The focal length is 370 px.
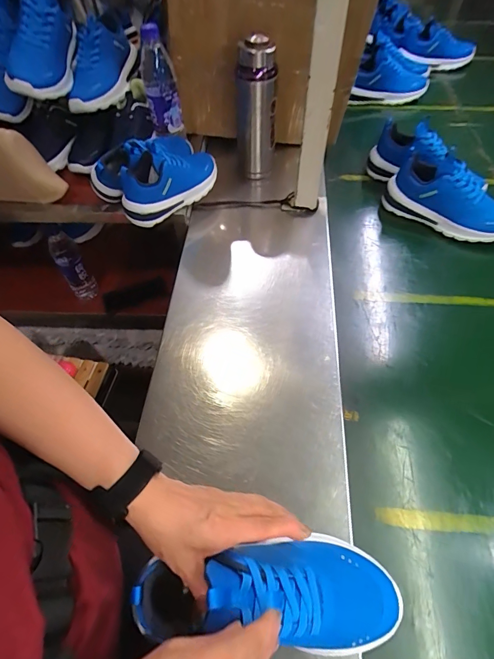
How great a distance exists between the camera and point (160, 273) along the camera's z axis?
106.6 cm

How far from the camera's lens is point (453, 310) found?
0.628 metres

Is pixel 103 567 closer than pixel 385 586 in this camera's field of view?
Yes

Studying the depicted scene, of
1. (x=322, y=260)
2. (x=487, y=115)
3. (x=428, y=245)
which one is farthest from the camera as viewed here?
(x=487, y=115)

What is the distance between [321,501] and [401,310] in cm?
35.1

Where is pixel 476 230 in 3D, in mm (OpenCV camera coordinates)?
(438, -190, 701)

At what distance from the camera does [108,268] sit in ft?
3.623

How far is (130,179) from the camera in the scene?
0.599 meters

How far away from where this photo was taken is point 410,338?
1.953ft

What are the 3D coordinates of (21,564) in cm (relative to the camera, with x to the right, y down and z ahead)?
(-13.7, 14.2, 22.2)

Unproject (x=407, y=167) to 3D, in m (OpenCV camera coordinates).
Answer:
(0.327, -0.331, 0.749)

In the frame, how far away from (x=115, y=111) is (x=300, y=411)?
661mm

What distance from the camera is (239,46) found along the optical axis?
0.615 m

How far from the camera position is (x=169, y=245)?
3.313 ft

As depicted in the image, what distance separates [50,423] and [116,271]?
871 mm

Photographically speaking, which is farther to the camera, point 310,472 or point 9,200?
point 9,200

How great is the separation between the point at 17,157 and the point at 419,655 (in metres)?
0.882

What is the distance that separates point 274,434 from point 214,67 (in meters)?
0.675

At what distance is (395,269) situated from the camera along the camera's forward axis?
0.676m

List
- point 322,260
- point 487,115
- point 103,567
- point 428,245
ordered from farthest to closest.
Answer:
point 487,115, point 428,245, point 322,260, point 103,567

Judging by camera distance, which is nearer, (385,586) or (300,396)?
(385,586)

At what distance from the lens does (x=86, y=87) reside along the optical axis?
0.683m

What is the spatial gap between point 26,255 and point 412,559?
1151 mm
